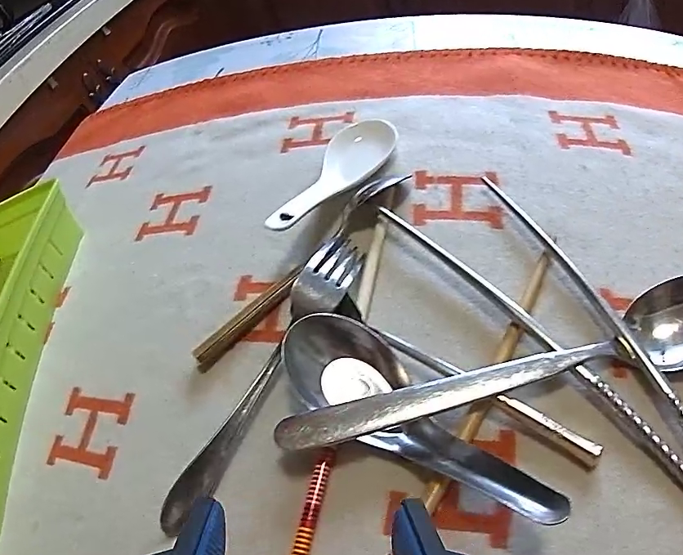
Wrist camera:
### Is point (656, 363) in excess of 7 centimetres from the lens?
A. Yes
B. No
A.

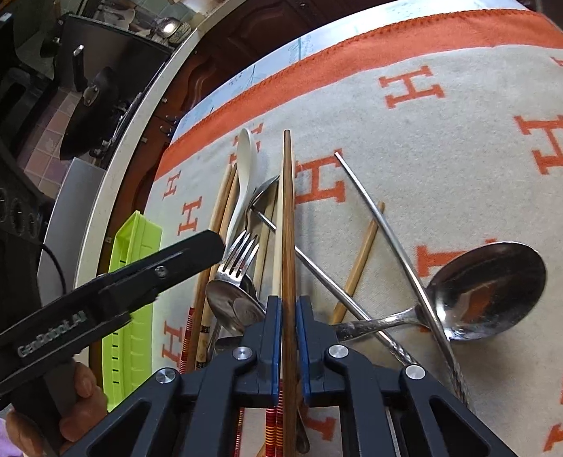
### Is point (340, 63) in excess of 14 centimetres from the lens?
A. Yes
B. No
A.

